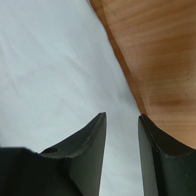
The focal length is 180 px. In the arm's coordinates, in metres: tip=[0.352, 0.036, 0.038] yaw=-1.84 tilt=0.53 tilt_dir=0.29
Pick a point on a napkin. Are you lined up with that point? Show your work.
Napkin: at (44, 73)
Going straight down, the gripper lands at: (128, 105)
Offset right in the picture ≈ -0.092 m
Offset up in the picture ≈ 0.025 m
Picture right, in the arm's axes = (cos(yaw), sin(yaw)) = (cos(-1.84), sin(-1.84)) = (-0.266, -0.964)
Picture up, in the arm's axes = (-sin(yaw), cos(yaw)) = (0.964, -0.266)
Move = offset right · picture right + offset up · picture up = -0.092 · (-0.266, -0.964) + 0.025 · (0.964, -0.266) = (0.049, 0.082) m
New position = tip + move = (0.352, 0.036) + (0.049, 0.082) = (0.401, 0.118) m
Distance to move = √(0.049² + 0.082²) = 0.096 m
Lined up (within 0.02 m)? 0.096 ≥ 0.02, so no
